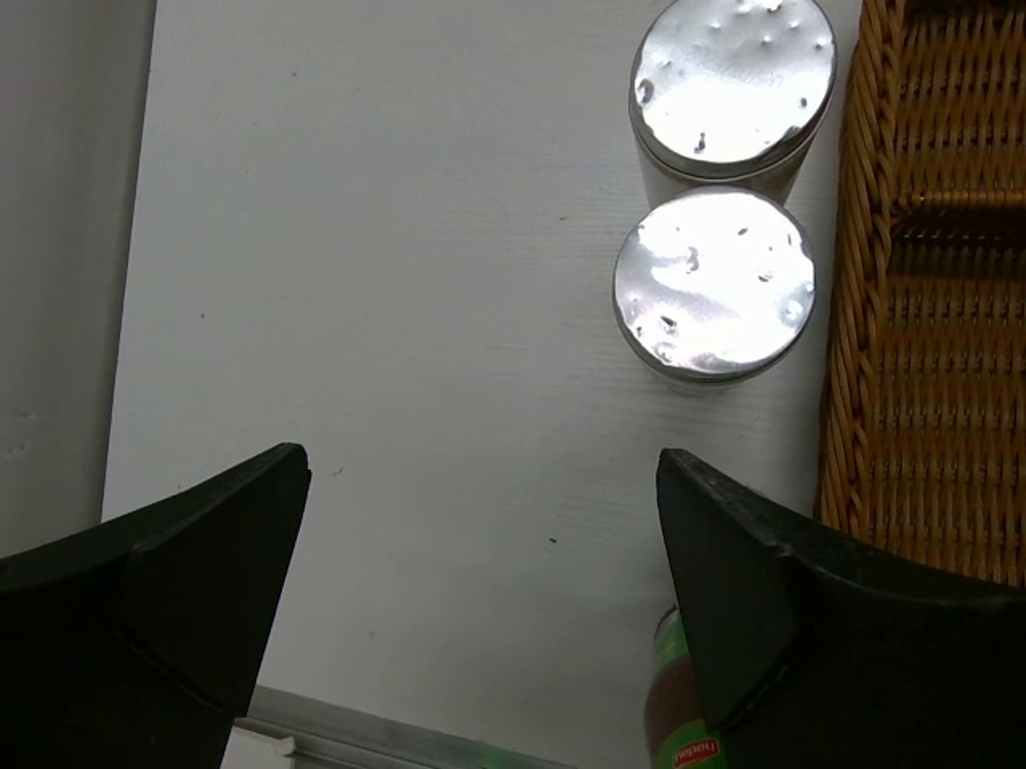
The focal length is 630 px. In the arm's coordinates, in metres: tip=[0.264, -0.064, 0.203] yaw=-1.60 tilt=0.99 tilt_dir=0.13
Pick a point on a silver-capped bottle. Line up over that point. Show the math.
Silver-capped bottle: at (731, 76)
Where the gripper would land: (581, 450)
Error right in the image ≈ 0.065 m
Error up in the image ≈ 0.111 m
Image right, in the arm's axes = (cos(yaw), sin(yaw)) = (cos(-1.60), sin(-1.60)) = (-0.029, -1.000)
Image up, in the arm's axes = (-sin(yaw), cos(yaw)) = (1.000, -0.029)
Move = error right * image right + error up * image up = 0.065 * (-0.029, -1.000) + 0.111 * (1.000, -0.029) = (0.109, -0.068) m
New position = tip + move = (0.264, -0.064) + (0.109, -0.068) = (0.373, -0.132) m
Length of the move = sqrt(0.109^2 + (-0.068)^2) = 0.128 m
Lined up before moving (within 0.02 m)? 0.128 >= 0.02, so no
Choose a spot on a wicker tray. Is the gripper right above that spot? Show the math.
Wicker tray: at (924, 399)
Where the gripper would land: (581, 450)
Error right in the image ≈ 0.161 m
Error up in the image ≈ 0.024 m
Image right, in the arm's axes = (cos(yaw), sin(yaw)) = (cos(-1.60), sin(-1.60)) = (-0.029, -1.000)
Image up, in the arm's axes = (-sin(yaw), cos(yaw)) = (1.000, -0.029)
Move = error right * image right + error up * image up = 0.161 * (-0.029, -1.000) + 0.024 * (1.000, -0.029) = (0.019, -0.162) m
New position = tip + move = (0.264, -0.064) + (0.019, -0.162) = (0.283, -0.226) m
Length of the move = sqrt(0.019^2 + (-0.162)^2) = 0.163 m
Lined up (within 0.02 m)? 0.163 >= 0.02, so no
